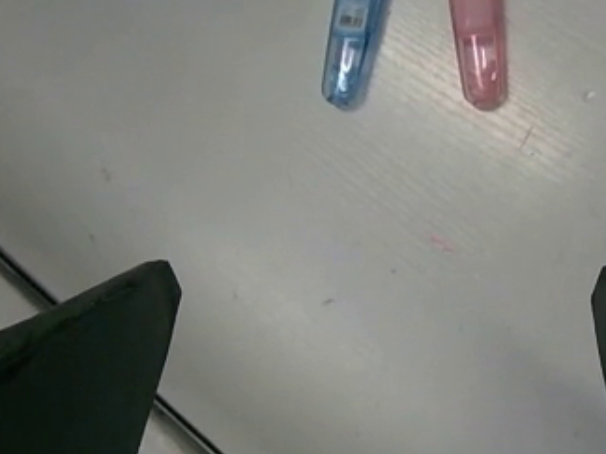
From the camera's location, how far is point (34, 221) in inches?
19.40

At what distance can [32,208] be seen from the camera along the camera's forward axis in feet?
1.619

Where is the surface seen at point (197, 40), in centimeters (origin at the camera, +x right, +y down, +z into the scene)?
(-6.2, -11.1, 44.4)

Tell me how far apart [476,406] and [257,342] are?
0.420 feet

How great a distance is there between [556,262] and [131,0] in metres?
0.300

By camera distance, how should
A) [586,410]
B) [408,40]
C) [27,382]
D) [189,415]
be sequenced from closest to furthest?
1. [27,382]
2. [586,410]
3. [408,40]
4. [189,415]

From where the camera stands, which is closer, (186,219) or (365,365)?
(365,365)

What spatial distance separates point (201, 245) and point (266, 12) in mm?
141

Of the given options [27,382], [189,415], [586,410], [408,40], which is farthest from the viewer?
[189,415]

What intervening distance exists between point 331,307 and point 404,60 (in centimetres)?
14.0

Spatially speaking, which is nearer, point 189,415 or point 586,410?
point 586,410

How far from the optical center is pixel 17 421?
0.099 meters

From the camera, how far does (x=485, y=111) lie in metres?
0.372

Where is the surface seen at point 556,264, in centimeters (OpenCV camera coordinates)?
(12.7, 1.9, 35.7)

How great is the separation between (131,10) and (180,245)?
0.149 meters

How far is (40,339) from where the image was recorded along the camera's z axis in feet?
0.352

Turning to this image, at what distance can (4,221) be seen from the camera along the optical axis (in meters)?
0.503

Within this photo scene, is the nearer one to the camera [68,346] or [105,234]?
[68,346]

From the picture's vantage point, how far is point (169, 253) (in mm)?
451

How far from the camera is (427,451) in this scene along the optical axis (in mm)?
384

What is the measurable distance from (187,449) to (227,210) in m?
0.139

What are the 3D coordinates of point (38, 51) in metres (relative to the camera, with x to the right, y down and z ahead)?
(-0.169, -0.114, 0.493)

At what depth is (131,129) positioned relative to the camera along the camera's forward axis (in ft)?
1.517
